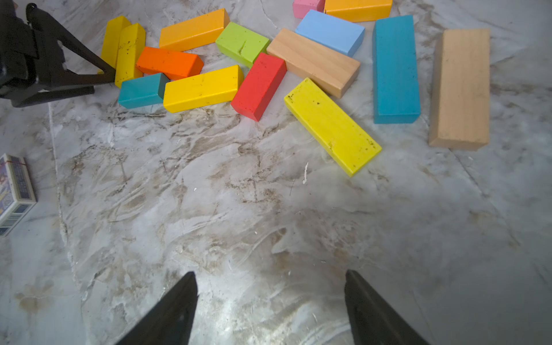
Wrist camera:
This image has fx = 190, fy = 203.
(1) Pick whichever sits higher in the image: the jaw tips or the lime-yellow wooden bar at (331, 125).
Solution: The lime-yellow wooden bar at (331, 125)
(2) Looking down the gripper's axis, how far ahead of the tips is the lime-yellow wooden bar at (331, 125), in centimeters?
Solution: 9.7 cm
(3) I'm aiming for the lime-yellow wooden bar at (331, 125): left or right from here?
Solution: Right
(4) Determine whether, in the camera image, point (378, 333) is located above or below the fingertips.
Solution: Below
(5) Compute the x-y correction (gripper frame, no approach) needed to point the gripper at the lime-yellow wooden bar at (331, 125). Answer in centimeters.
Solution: Right: 4.8 cm; up: 4.8 cm
